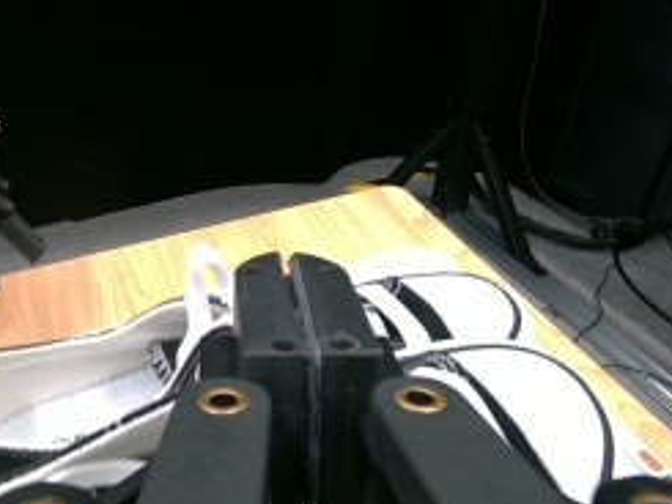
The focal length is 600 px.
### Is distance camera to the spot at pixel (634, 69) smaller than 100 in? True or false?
True

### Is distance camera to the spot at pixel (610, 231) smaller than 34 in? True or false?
False

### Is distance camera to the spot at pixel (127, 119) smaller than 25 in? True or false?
False

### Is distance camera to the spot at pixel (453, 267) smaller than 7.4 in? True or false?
False

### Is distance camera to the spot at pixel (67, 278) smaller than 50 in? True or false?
True

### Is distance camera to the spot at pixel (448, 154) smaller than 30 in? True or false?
False

